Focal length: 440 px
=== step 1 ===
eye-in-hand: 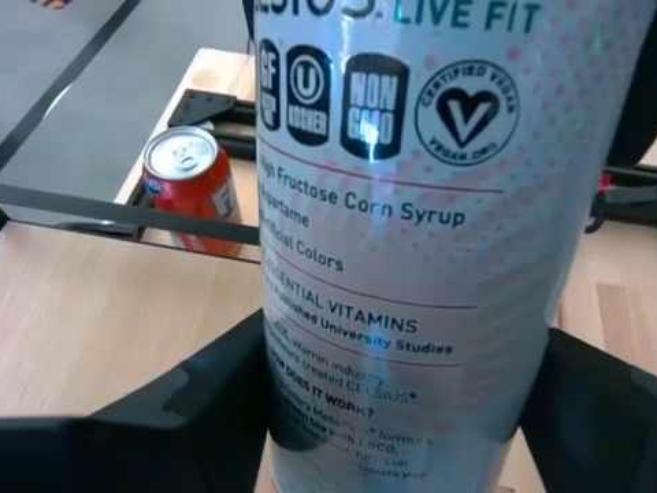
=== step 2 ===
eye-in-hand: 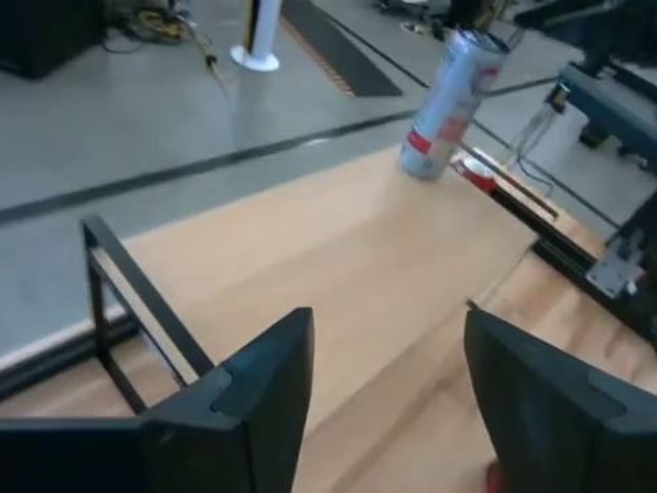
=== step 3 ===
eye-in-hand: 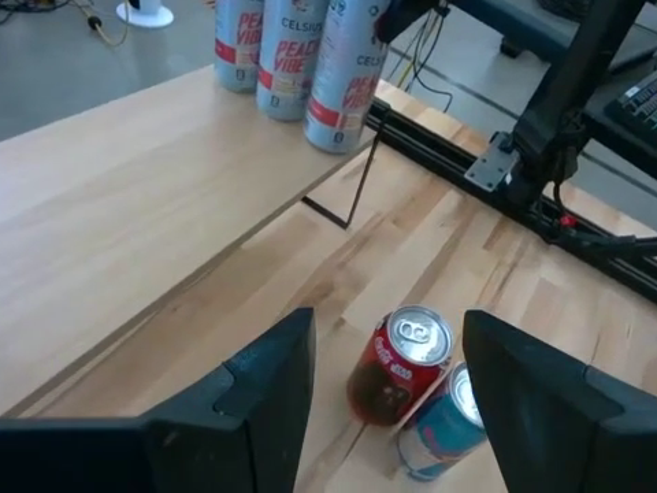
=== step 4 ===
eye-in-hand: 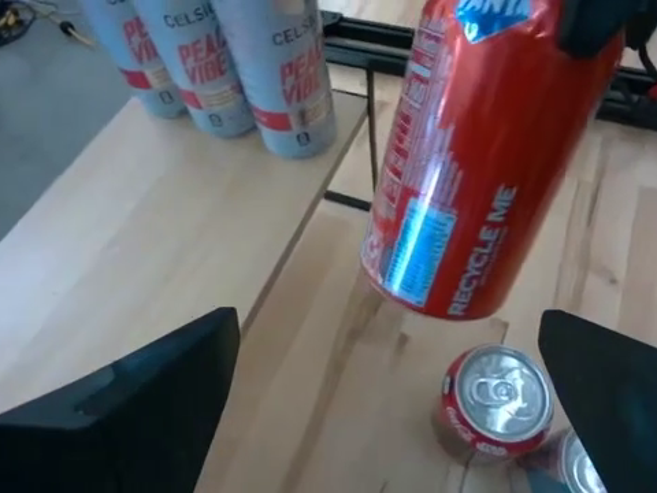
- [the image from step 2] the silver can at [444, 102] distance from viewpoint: 44.2 cm
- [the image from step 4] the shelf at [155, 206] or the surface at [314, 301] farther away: the surface at [314, 301]
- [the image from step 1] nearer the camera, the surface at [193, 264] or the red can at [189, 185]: the surface at [193, 264]
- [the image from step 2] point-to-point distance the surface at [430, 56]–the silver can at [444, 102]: 350.8 cm
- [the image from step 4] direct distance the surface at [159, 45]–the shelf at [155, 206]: 10.5 cm
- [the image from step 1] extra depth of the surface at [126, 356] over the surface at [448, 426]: 15.2 cm
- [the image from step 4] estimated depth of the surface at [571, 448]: 21.9 cm
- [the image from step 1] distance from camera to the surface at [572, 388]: 7.3 cm
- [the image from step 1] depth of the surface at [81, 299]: 24.2 cm
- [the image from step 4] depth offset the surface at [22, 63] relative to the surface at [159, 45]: 187.9 cm
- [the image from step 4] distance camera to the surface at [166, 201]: 32.0 cm
